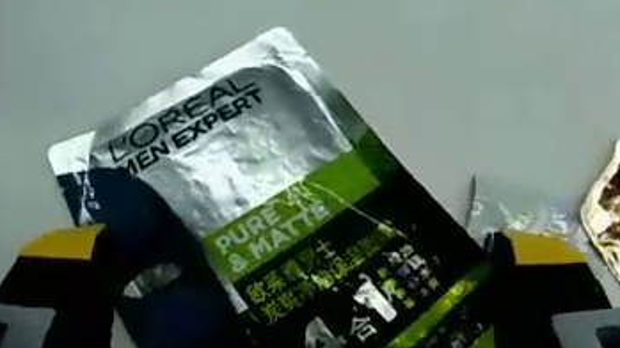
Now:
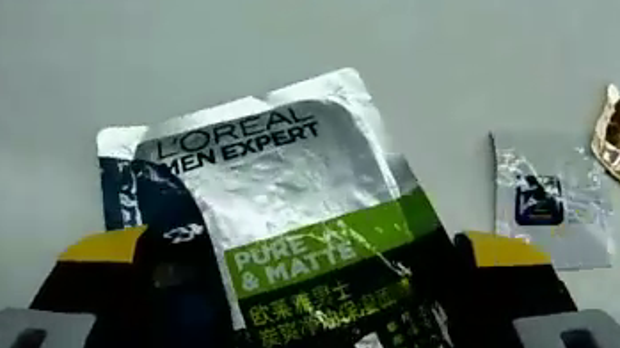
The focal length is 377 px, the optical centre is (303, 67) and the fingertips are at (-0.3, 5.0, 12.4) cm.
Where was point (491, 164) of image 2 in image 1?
[466, 210]
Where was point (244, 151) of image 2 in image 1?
[194, 135]
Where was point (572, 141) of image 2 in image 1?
[559, 203]
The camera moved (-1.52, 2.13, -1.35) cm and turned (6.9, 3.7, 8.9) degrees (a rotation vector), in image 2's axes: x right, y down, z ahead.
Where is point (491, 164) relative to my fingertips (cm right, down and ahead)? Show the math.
Match in image 1: (466, 210)
Lens distortion: significant, but it mostly cancels in the depth
Corrected for the turn = (466, 210) rotated by (-6.9, -3.7, -8.9) degrees = (469, 233)
Shift in y = 233 − 164 = 69 px
Pixels from centre = 233 − 67 = 166 px
Depth = (focal length × move down − pixels from centre × move ahead) / shift = (377 × 2.13 − 166 × (-1.35)) / 69 = (803.01 − (-224.1)) / 69 = 1027.11 / 69 = 14.9 cm
Right of the camera ≈ 8.4 cm
Down from the camera ≈ 4.3 cm
Offset = (right, down, depth) − fingertips = (8.4, 4.3, 14.9) − (-0.3, 5.0, 12.4) = (8.7, -0.7, 2.5) cm
Between the fingers? no
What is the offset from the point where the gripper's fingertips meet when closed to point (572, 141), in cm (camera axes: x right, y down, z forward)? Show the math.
Match in image 1: (559, 203)
Lens distortion: significant, but it mostly cancels in the depth
Corrected for the turn = (559, 203) rotated by (-6.9, -3.7, -8.9) degrees = (556, 209)
Shift in y = 209 − 141 = 68 px
Pixels from centre = 209 − 67 = 142 px
Depth = (focal length × move down − pixels from centre × move ahead) / shift = (377 × 2.13 − 142 × (-1.35)) / 68 = (803.01 − (-191.7)) / 68 = 994.71 / 68 = 14.6 cm
Right of the camera ≈ 13.1 cm
Down from the camera ≈ 3.6 cm
Offset = (right, down, depth) − fingertips = (13.1, 3.6, 14.6) − (-0.3, 5.0, 12.4) = (13.4, -1.4, 2.2) cm
Between the fingers? no
